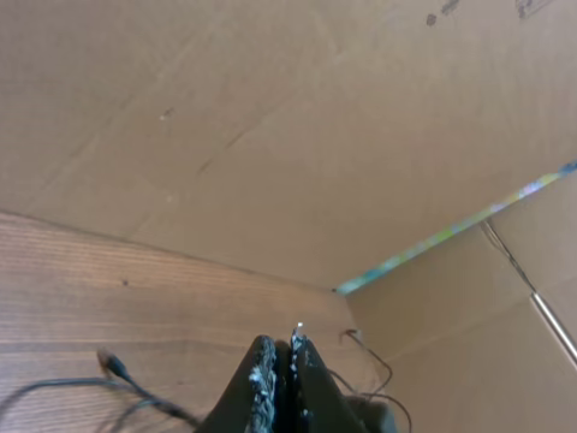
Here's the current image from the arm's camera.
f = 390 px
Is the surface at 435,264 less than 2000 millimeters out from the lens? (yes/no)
Yes
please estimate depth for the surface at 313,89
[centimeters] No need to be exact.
Looks like 49 centimeters.
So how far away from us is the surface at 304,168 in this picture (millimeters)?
Approximately 609 millimeters.
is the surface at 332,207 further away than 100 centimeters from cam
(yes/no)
No
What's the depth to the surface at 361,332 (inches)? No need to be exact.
The depth is 44 inches.
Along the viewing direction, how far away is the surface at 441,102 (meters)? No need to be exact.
It's about 0.59 meters away.
